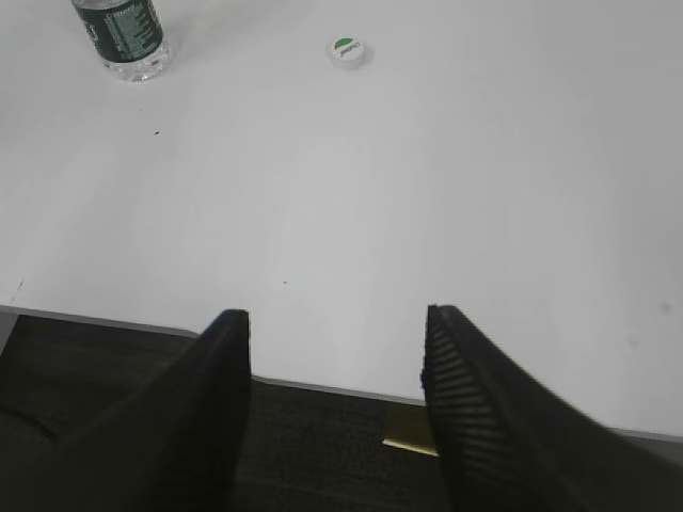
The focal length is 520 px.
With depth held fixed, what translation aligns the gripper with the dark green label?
left: 6.6 inches, up: 1.8 inches
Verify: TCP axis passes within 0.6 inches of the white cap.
no
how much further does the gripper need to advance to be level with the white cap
~16.3 inches
